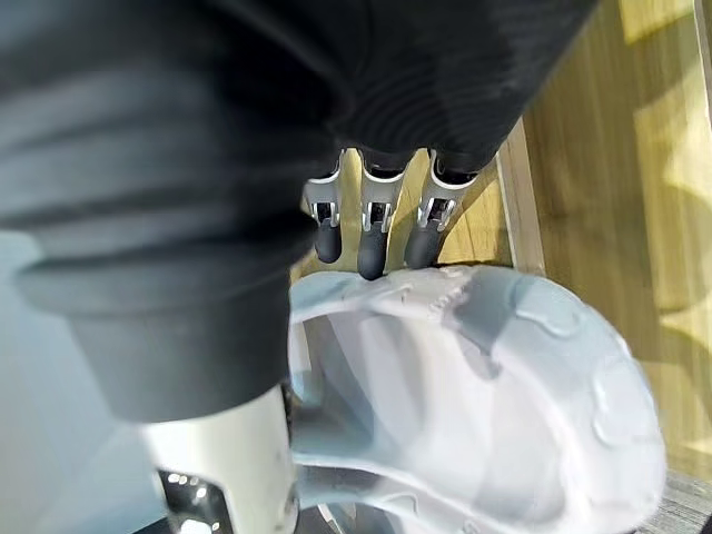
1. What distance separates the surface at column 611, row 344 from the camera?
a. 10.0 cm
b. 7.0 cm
a
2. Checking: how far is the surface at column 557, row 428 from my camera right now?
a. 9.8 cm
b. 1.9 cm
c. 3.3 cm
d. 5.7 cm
a
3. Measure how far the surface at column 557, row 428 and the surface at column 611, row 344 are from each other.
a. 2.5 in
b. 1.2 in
b
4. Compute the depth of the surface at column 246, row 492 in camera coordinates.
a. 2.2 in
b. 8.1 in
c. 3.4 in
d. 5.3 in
a
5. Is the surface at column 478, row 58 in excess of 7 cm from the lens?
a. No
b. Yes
a
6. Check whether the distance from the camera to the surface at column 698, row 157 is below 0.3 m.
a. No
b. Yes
b
